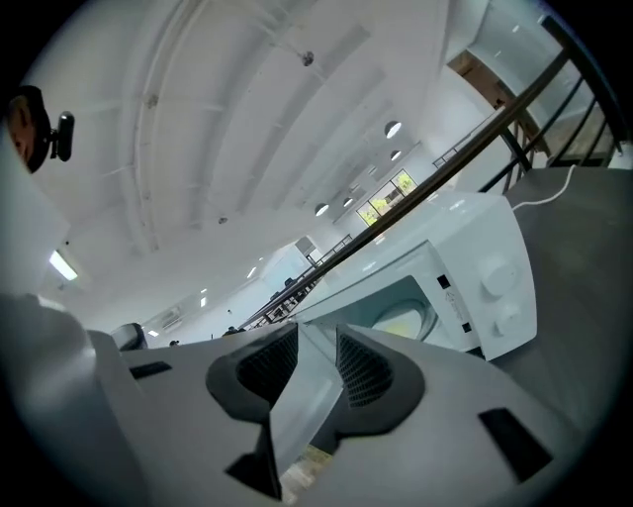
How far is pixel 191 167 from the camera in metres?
2.09

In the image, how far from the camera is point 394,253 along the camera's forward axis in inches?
8.38

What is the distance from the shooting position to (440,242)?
0.485 feet

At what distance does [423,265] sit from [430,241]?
0.04 meters

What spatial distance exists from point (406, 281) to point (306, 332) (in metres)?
0.31

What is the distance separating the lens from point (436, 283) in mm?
176

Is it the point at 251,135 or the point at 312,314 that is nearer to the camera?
the point at 312,314

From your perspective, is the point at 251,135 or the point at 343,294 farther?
the point at 251,135

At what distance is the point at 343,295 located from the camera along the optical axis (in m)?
0.26

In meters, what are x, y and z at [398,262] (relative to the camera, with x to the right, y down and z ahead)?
(0.114, 0.013, 0.192)

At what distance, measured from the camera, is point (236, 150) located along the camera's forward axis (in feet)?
8.49

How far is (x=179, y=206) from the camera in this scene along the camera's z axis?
2.50 metres

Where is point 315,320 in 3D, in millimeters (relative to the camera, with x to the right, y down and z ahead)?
(-3, 180, 382)

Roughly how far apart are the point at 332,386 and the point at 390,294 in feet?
1.04

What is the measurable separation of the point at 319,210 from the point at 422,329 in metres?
4.90

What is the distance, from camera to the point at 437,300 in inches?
7.24

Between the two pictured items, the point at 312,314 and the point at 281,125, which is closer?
the point at 312,314

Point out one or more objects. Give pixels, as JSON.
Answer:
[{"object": "microwave", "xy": [490, 272]}, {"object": "plate", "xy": [405, 318]}]
